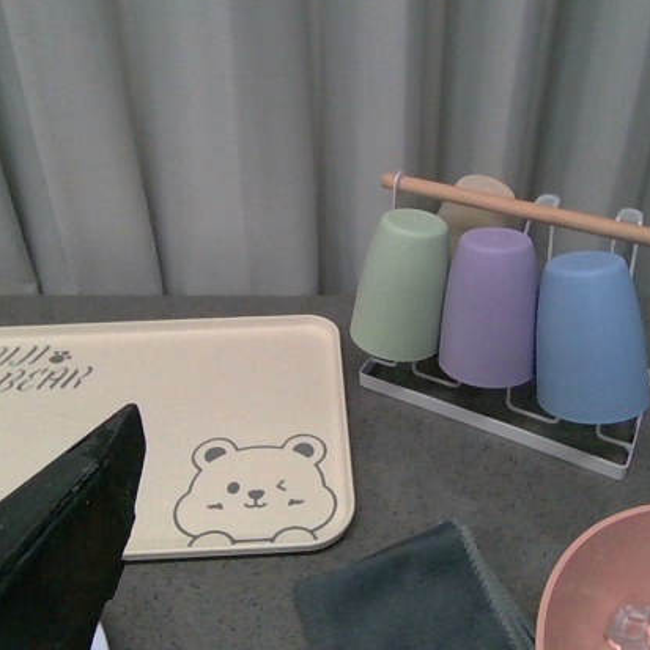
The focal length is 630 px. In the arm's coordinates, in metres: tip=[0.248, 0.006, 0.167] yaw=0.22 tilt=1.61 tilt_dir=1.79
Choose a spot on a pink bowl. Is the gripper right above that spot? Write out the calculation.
Pink bowl: at (616, 567)
Where the gripper would land: below the image
Offset right in the image: about 0.133 m
Offset up in the image: about 0.144 m
Image right, in the arm's axes = (cos(yaw), sin(yaw)) = (cos(0.22), sin(0.22)) = (0.976, 0.218)
Image up, in the arm's axes = (-sin(yaw), cos(yaw)) = (-0.218, 0.976)
Move = offset right * image right + offset up * image up = 0.133 * (0.976, 0.218) + 0.144 * (-0.218, 0.976) = (0.098, 0.170) m
Target = tip + move = (0.248, 0.006) + (0.098, 0.170) = (0.346, 0.176) m
Length of the move = sqrt(0.098^2 + 0.170^2) = 0.196 m
Lined up (within 0.02 m)? 0.196 >= 0.02, so no
